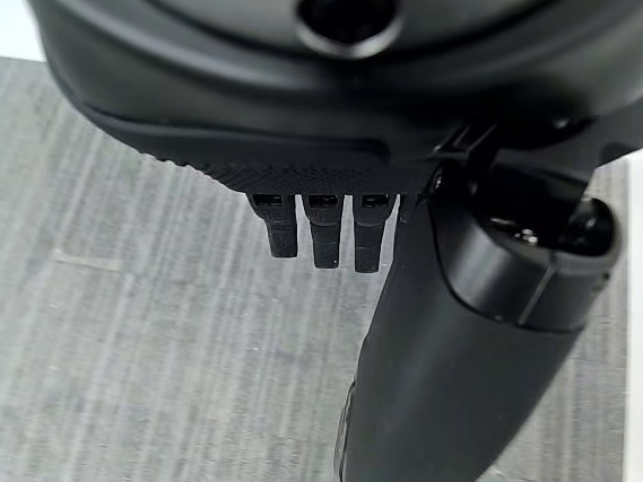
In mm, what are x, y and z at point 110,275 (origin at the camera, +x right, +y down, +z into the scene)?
(-358, 61, 619)

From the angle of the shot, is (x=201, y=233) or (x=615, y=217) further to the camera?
(x=201, y=233)

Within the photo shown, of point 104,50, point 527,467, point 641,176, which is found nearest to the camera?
point 104,50

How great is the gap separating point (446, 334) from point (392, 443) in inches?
1.53

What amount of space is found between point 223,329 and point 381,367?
0.558 meters

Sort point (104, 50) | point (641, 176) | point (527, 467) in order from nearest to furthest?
point (104, 50), point (527, 467), point (641, 176)

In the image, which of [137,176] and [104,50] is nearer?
[104,50]

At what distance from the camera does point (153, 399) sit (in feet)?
1.865

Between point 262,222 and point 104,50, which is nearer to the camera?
point 104,50

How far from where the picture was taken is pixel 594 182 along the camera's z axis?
63.1cm

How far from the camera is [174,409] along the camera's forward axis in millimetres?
568

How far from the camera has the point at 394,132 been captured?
60mm

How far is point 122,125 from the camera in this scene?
6.5 centimetres

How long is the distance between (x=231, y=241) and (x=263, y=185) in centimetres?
55.8

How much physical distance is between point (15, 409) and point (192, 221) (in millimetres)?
399

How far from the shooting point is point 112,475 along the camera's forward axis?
0.549 metres

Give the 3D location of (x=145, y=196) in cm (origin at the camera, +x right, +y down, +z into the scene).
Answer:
(-31.4, -7.8, 65.4)

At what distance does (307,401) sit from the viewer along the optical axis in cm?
55.7

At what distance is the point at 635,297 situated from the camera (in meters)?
0.553

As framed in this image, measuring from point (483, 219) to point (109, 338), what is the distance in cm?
67.4

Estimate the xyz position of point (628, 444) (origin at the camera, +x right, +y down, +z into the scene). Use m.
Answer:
(0.500, 0.331, 0.500)

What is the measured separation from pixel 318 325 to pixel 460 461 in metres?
0.518

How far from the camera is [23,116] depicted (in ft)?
2.325
